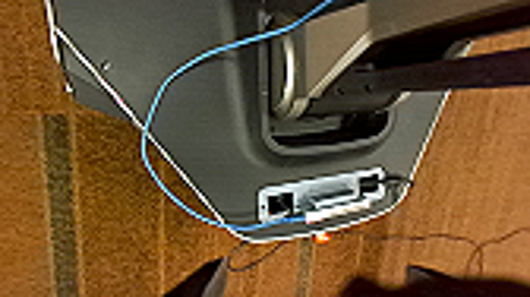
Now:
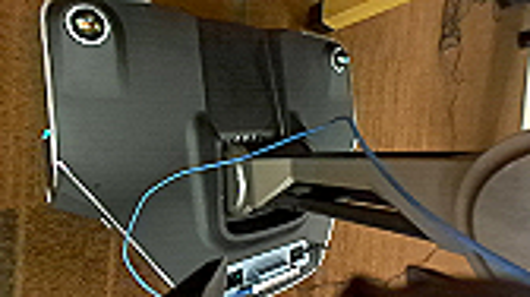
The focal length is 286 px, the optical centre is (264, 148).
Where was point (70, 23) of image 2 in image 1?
out of view
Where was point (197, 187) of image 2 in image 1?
[232, 81]
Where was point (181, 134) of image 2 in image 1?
[212, 2]
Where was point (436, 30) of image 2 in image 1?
out of view
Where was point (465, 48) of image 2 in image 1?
out of view
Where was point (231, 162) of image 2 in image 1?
[277, 33]
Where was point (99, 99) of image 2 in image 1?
out of view
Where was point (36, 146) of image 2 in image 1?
hidden
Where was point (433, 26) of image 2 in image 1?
out of view
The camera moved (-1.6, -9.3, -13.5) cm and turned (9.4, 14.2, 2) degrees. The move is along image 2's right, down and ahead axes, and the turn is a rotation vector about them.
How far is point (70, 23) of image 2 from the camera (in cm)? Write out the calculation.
Same point in image 1: out of view, so can't triangulate
Estimated depth: about 39.6 cm
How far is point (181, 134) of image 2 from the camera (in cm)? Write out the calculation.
Same point in image 1: (212, 2)
Lens distortion: small
Corrected for the turn = (212, 2) rotated by (-9.4, -14.2, -2) degrees = (136, 51)
Parallax in y = 51 - 134 = -83 px
Pixels from centre = 51 - 148 = -97 px
Depth = (focal length * move down - pixels from centre * move ahead) / parallax = (286 * (-9.3) - (-97) * (-13.5)) / (-83) = (-2659.8 - 1309.5) / (-83) = -3969.3 / (-83) = 47.8 cm
